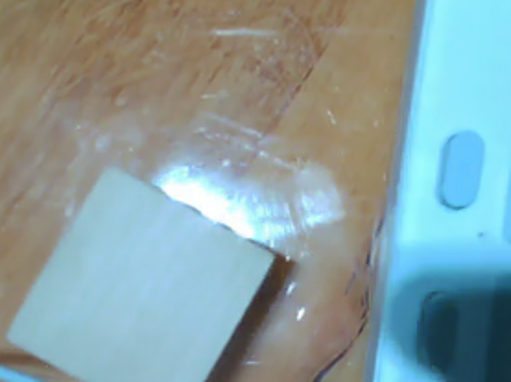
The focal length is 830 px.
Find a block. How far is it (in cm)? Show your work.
Location: (146, 286)
Edges: (55, 249), (226, 344)
Size in pixels = √((226 - 55)² + (344 - 249)²) = 196 px
Physical size ≈ 4.8 cm
Depth = focal length × physical size / size in pixels = 830 × 4.8 / 196 = 20.3 cm
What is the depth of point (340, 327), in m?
0.253
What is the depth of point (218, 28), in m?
0.256
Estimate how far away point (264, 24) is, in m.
0.256
